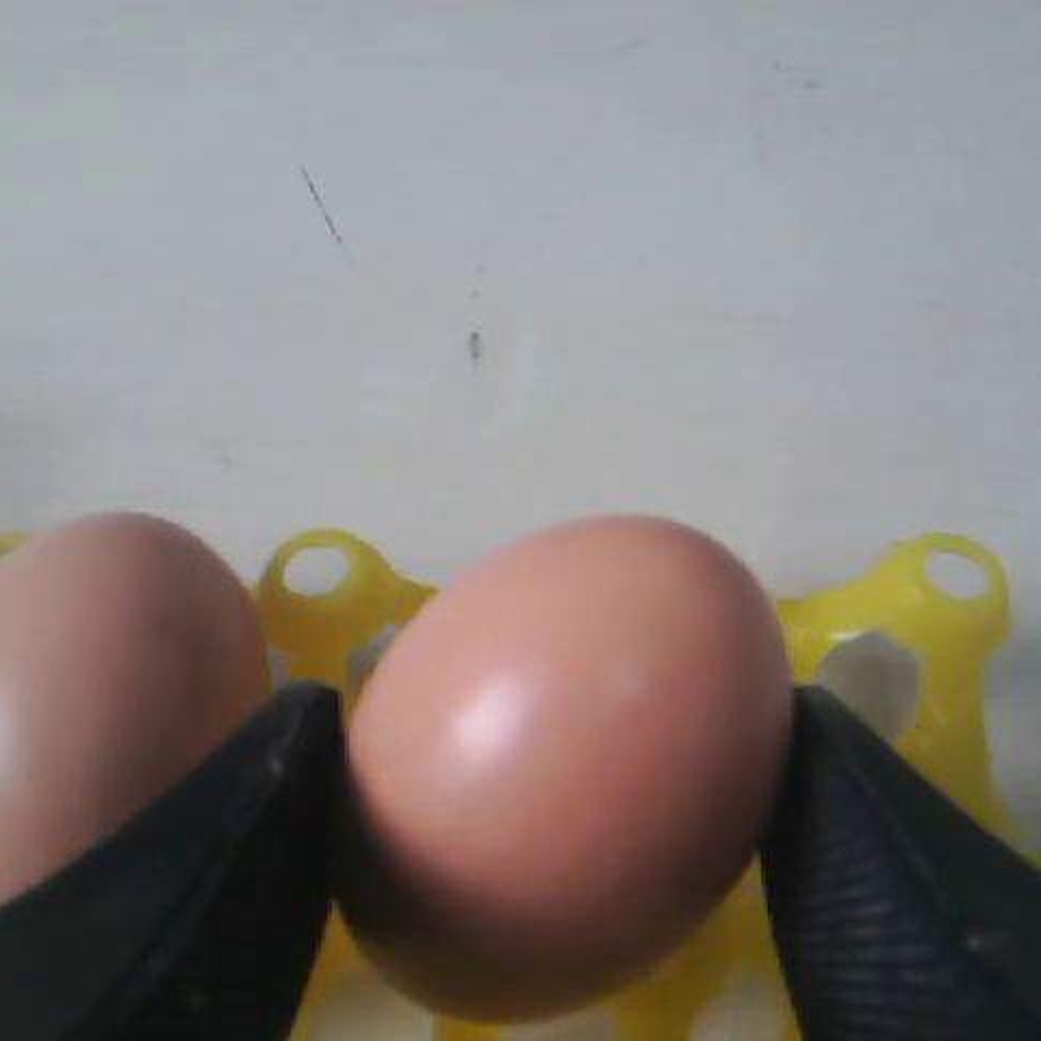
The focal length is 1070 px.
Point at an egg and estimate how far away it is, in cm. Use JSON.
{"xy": [571, 736], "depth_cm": 9.4}
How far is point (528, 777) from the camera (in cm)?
9.3
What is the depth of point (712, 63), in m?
0.28
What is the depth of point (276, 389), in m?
0.23
